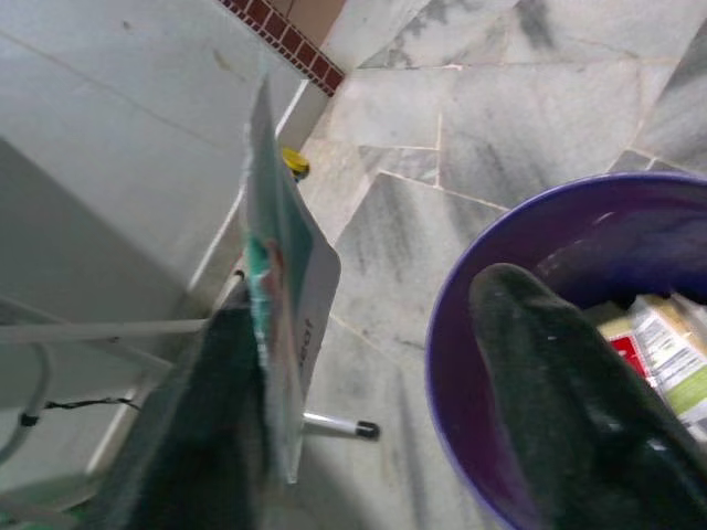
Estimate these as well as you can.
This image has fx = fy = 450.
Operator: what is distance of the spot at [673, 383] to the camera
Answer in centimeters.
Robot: Around 42 cm.
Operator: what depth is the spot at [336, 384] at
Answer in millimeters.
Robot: Around 867 mm.
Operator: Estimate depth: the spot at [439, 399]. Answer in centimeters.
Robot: Around 37 cm.
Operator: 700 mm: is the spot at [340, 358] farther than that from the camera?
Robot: Yes.
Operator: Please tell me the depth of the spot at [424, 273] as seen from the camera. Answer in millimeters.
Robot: Around 818 mm.
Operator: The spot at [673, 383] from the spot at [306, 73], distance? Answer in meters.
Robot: Around 0.99 m.
